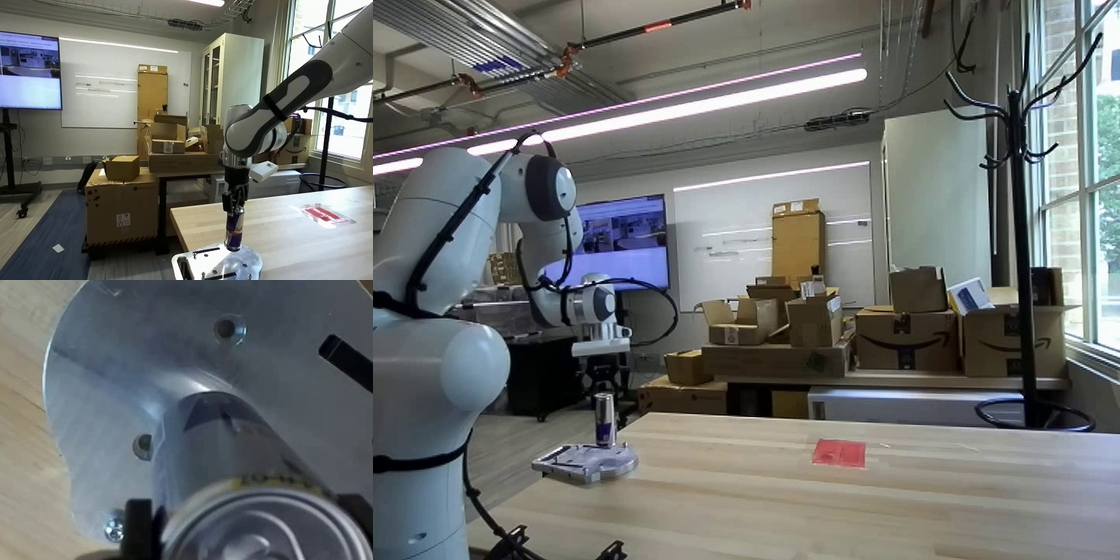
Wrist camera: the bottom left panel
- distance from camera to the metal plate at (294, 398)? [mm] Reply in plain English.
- From the lens, the metal plate at (294, 398) is about 297 millimeters away.
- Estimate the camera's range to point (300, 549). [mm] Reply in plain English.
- The camera sees point (300, 549) at a depth of 140 millimeters.
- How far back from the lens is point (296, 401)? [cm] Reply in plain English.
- Point (296, 401) has a depth from the camera of 29.7 centimeters.
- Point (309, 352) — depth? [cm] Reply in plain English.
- The range from the camera to point (309, 352) is 29.3 centimeters.
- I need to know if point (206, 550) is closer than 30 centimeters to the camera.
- yes
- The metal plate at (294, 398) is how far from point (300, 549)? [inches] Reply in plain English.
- Point (300, 549) and the metal plate at (294, 398) sit about 6.5 inches from each other.
